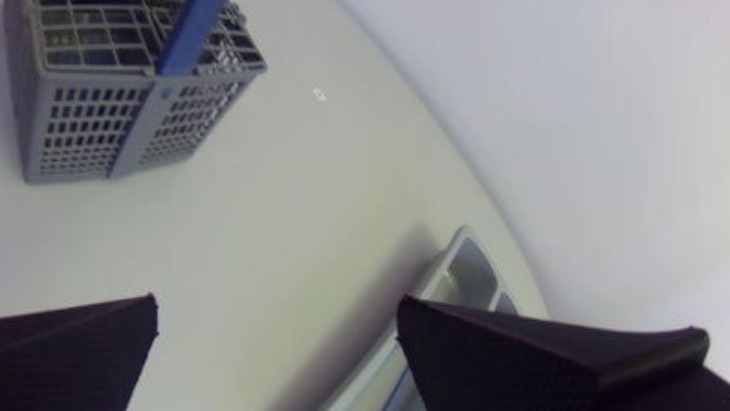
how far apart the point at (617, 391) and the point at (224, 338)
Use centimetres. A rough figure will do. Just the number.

28

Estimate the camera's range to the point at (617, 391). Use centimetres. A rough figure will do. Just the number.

4

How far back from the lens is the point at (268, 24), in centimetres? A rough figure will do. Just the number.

51

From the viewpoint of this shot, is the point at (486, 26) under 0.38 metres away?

no

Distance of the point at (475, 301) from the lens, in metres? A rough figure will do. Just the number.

0.47

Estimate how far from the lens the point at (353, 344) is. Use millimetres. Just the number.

359

